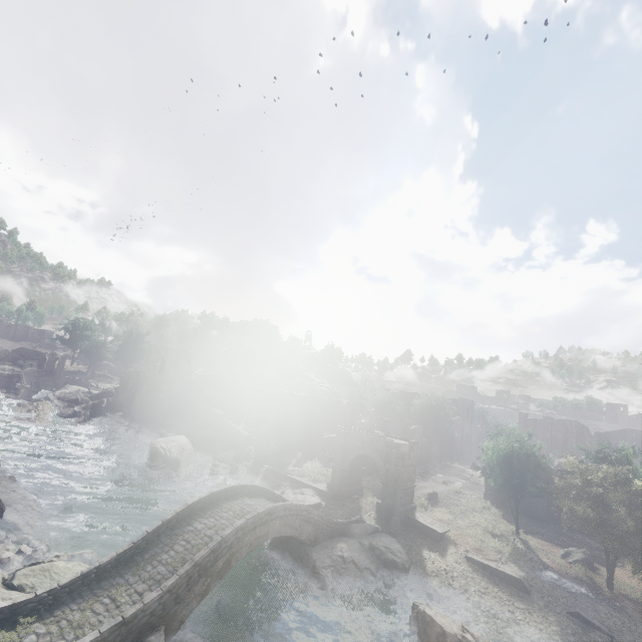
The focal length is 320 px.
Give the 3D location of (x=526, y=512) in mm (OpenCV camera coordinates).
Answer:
(22467, 20929, 35156)

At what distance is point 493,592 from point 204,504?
750 inches

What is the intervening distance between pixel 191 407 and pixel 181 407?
162cm

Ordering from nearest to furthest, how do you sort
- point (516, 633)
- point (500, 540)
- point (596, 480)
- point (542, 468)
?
point (516, 633) < point (596, 480) < point (500, 540) < point (542, 468)

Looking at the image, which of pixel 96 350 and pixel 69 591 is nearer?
pixel 69 591

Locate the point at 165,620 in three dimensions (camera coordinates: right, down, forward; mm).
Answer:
(-6241, 11981, 12844)

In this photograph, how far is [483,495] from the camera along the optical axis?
39031 millimetres

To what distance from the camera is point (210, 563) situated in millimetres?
14500

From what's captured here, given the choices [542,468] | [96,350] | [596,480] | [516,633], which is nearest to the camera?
[516,633]

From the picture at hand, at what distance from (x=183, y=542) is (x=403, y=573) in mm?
14587

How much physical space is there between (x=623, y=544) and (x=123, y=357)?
87867mm

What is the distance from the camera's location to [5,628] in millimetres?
11719

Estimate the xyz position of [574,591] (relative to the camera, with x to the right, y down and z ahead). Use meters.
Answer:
(16.68, 17.80, 21.14)

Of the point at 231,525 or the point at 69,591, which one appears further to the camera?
the point at 231,525

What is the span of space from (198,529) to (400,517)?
17.2 metres

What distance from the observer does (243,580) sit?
19.2 m

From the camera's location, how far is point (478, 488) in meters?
44.3

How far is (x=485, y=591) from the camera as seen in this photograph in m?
20.5

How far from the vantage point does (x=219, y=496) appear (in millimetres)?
19250

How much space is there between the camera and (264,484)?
33062mm

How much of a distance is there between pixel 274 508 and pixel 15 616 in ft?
34.7

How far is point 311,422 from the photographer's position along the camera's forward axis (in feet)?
153
